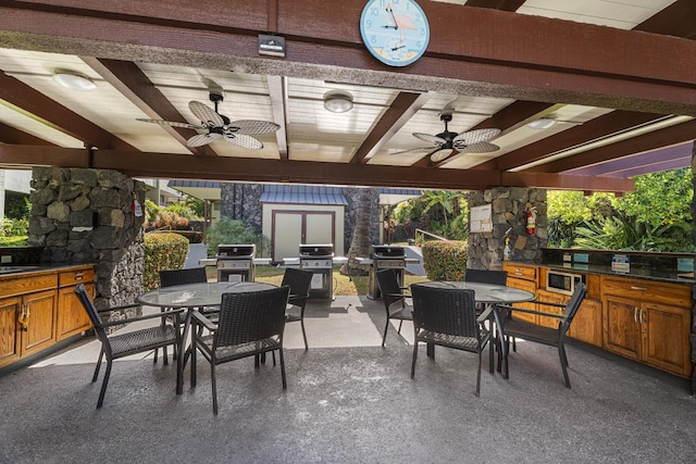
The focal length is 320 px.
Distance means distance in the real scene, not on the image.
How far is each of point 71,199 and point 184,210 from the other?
30.9 feet

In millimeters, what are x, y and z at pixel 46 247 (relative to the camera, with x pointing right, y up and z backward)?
(-3773, -190, -4051)

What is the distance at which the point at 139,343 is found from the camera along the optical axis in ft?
8.29

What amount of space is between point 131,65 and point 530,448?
3.78m

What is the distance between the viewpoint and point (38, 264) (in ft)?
12.5

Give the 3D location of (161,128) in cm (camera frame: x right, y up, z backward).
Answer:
(-222, 123, -386)

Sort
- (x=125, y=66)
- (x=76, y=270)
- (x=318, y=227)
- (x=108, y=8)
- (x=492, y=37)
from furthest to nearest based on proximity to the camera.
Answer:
1. (x=318, y=227)
2. (x=76, y=270)
3. (x=125, y=66)
4. (x=492, y=37)
5. (x=108, y=8)

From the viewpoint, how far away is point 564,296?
12.8 ft

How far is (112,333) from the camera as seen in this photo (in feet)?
13.7

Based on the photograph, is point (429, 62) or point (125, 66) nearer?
point (429, 62)

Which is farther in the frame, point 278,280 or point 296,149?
point 278,280

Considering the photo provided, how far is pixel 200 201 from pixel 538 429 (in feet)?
52.3

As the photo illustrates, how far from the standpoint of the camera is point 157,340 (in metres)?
2.61

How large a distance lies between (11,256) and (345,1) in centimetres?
461

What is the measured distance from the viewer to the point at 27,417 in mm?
2246

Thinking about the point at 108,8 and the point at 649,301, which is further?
the point at 649,301

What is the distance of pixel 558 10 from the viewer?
1.88 m

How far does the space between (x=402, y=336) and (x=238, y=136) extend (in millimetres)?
2993

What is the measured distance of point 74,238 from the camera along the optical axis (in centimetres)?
410

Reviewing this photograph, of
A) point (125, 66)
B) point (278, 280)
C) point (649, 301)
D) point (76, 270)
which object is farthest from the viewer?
point (278, 280)

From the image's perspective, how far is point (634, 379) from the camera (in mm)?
2891

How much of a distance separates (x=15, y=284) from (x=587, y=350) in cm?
575

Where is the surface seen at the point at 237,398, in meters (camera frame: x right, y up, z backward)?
(-0.86, -1.29, -2.52)
